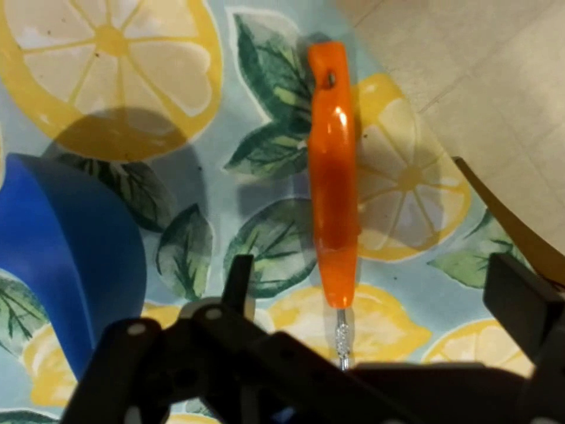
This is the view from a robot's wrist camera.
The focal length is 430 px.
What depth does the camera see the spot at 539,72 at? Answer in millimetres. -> 894 millimetres.
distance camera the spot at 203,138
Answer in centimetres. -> 16.4 centimetres.
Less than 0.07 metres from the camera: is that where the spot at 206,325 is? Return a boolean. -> False
